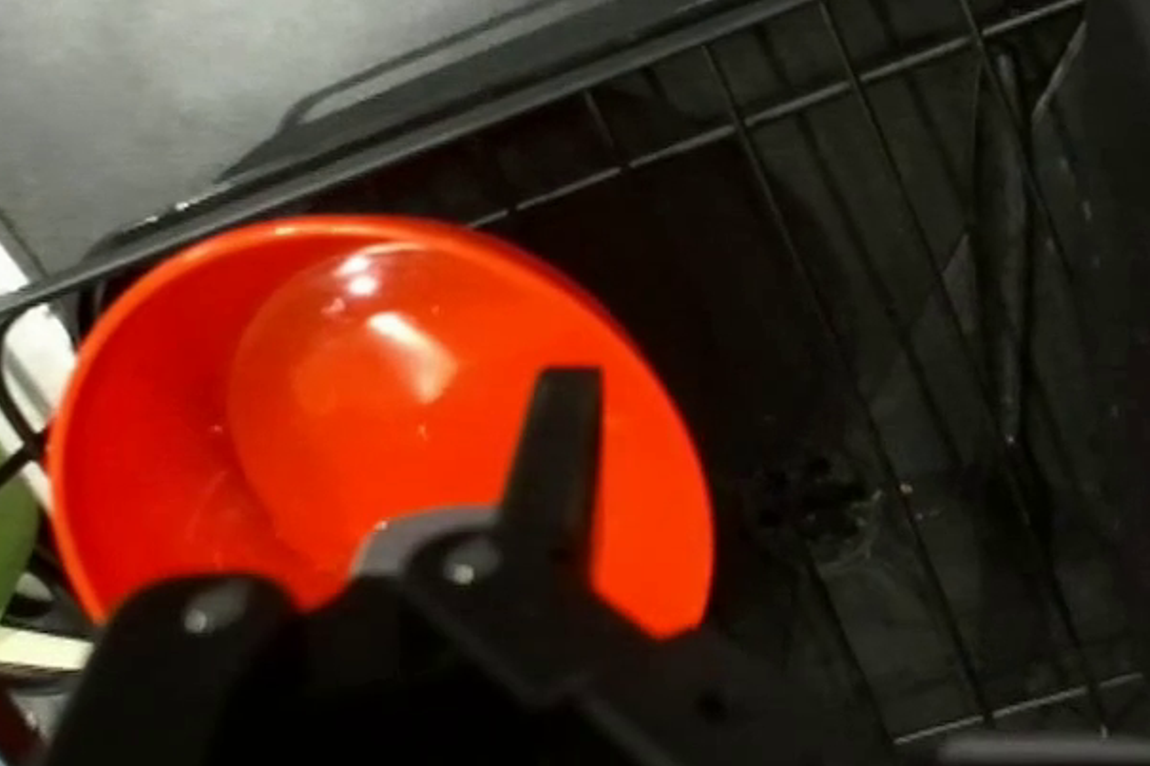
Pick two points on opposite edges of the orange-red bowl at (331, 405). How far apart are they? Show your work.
Physical size ≈ 13.1 cm
Edge pixels: (55, 416), (687, 429)
Size in the image = sqrt((687 - 55)^2 + (429 - 416)^2) = 632 px
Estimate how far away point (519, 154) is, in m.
0.331
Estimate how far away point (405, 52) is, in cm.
35.1
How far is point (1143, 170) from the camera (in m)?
0.179
